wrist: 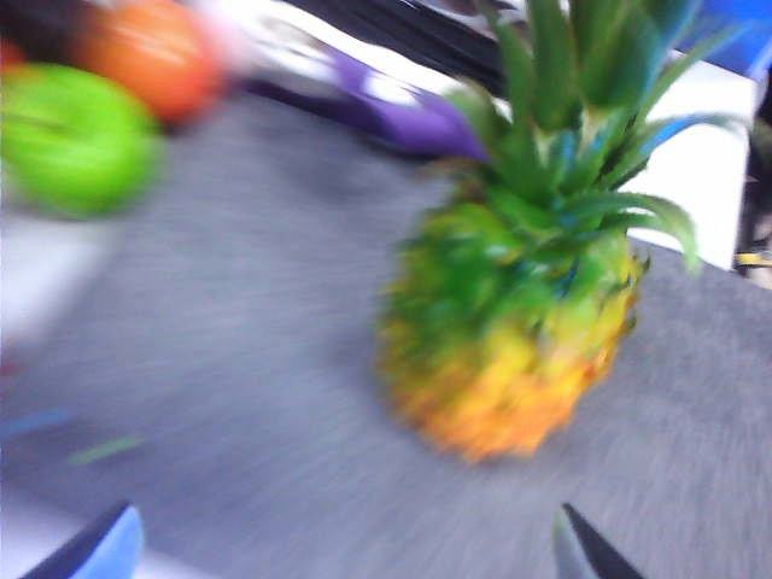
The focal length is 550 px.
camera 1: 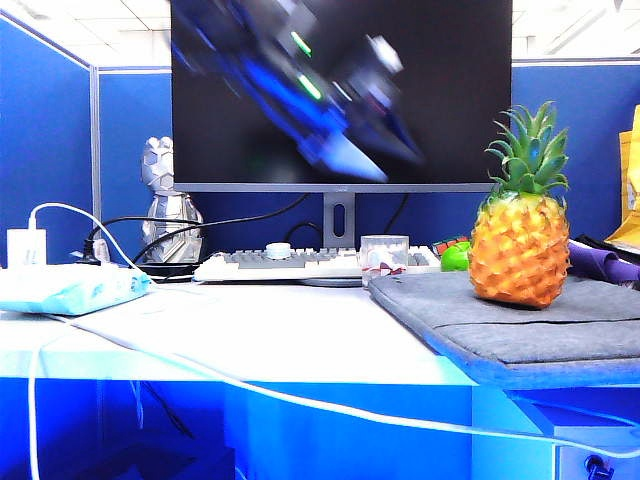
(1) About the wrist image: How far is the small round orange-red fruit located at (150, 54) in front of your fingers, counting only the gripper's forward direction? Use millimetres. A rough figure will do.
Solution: Estimated 287 mm.
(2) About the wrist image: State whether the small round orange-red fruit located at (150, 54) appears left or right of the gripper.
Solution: The answer is left.
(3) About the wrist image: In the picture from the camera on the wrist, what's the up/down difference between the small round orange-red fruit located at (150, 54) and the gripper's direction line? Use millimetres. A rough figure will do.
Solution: That's 44 mm up, gripper frame.
